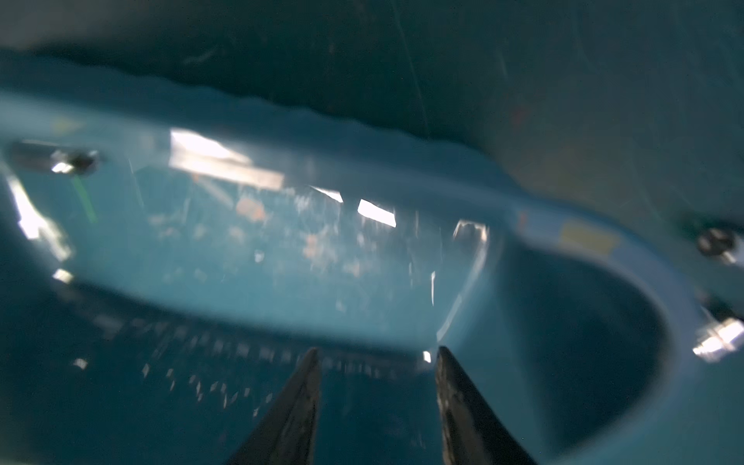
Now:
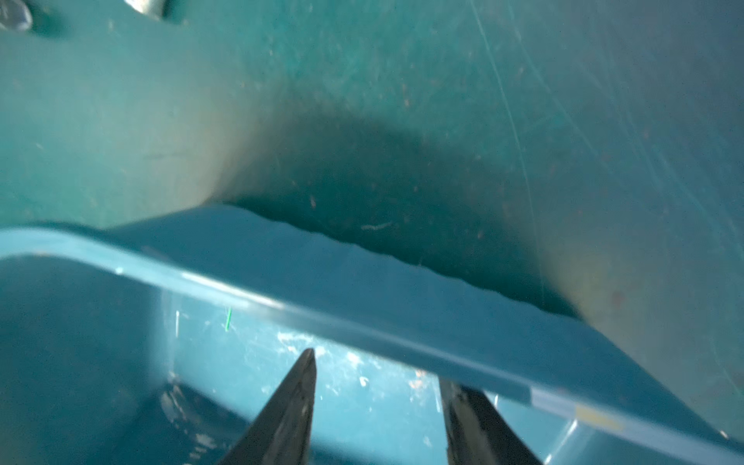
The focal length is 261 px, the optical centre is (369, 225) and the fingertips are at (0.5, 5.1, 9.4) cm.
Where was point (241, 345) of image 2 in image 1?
[119, 234]
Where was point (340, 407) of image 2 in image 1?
[245, 284]
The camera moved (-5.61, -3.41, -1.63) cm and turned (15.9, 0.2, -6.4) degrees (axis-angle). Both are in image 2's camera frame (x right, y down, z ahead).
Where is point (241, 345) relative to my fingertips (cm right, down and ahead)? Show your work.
Same point in image 1: (119, 234)
Lens distortion: small
With the camera's turn undone = (119, 234) rotated by (-15.9, -0.2, 6.4) degrees = (105, 279)
Parallax in x = 105 - 241 = -136 px
Pixels from centre = 105 - 369 = -264 px
Depth = (focal length * move right - pixels from centre * move ahead) / parallax = (261 * (-5.61) - (-264) * (-1.63)) / (-136) = (-1464.21 - 430.32) / (-136) = -1894.53 / (-136) = 13.9 cm
Right of the camera: about -6.8 cm
Down from the camera: about 6.0 cm
Offset = (right, down, depth) - fingertips = (-6.8, 6.0, 13.9) - (0.5, 5.1, 9.4) = (-7.3, 0.9, 4.5) cm
If I closed now, would that point be between the fingertips? no
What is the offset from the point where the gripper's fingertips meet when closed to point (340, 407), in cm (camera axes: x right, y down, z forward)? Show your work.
Same point in image 1: (245, 284)
Lens distortion: small
With the camera's turn undone = (245, 284) rotated by (-15.9, -0.2, 6.4) degrees = (220, 351)
Parallax in x = 220 - 340 = -120 px
Pixels from centre = 220 - 369 = -149 px
Depth = (focal length * move right - pixels from centre * move ahead) / parallax = (261 * (-5.61) - (-149) * (-1.63)) / (-120) = (-1464.21 - 242.87) / (-120) = -1707.08 / (-120) = 14.2 cm
Right of the camera: about -1.6 cm
Down from the camera: about 9.3 cm
Offset = (right, down, depth) - fingertips = (-1.6, 9.3, 14.2) - (0.5, 5.1, 9.4) = (-2.1, 4.2, 4.8) cm
If I closed now, would that point be between the fingertips? no
